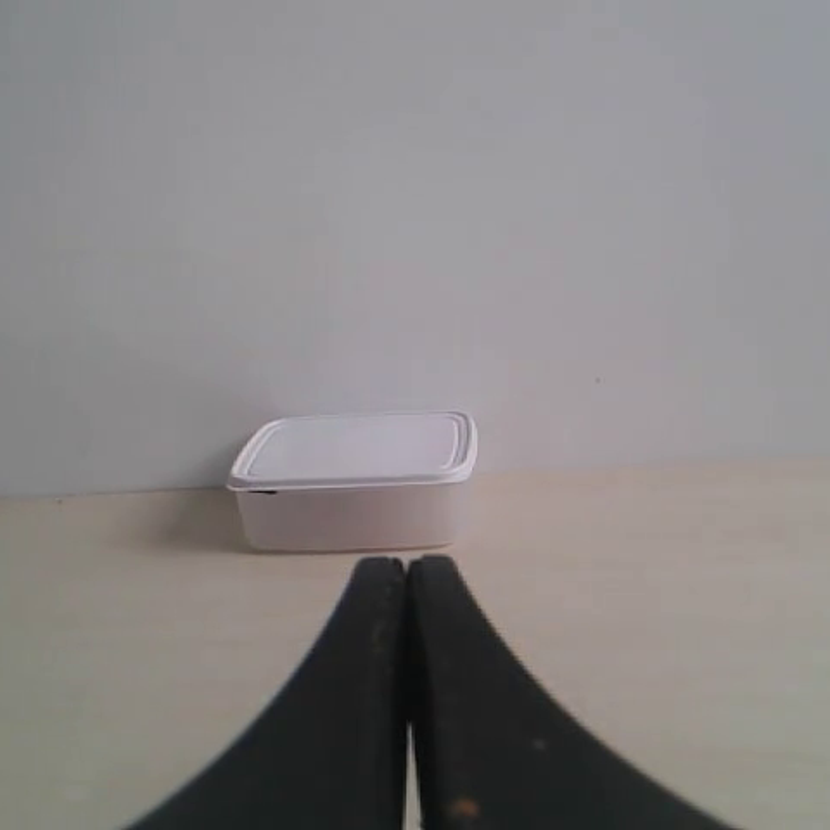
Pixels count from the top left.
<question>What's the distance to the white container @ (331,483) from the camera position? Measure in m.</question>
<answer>0.592</answer>
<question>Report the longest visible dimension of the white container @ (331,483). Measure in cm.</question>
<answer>16.9</answer>
